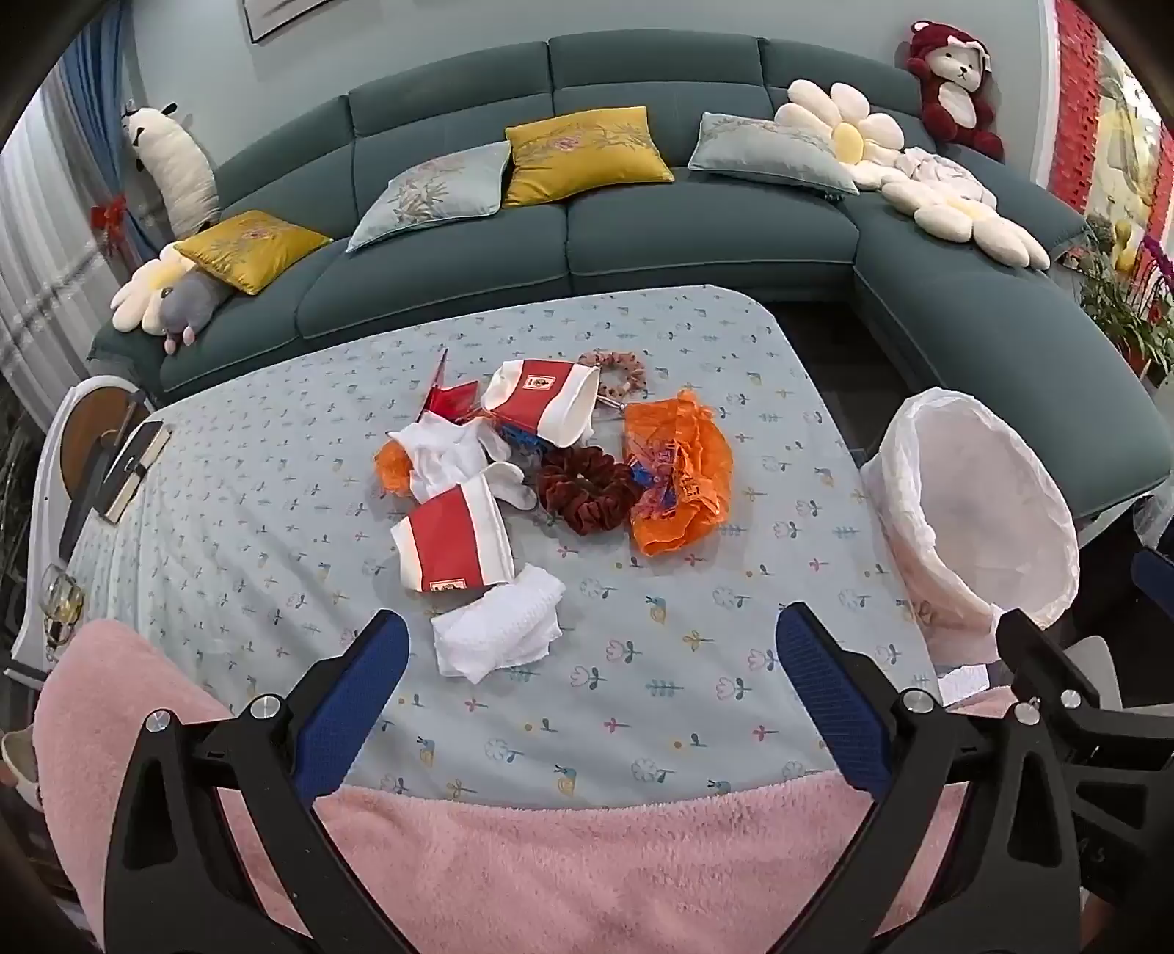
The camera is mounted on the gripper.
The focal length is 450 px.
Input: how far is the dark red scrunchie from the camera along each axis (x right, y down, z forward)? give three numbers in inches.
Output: [0.0, 0.5, 14.0]
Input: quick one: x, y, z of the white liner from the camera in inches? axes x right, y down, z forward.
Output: [18.6, 1.8, 15.7]
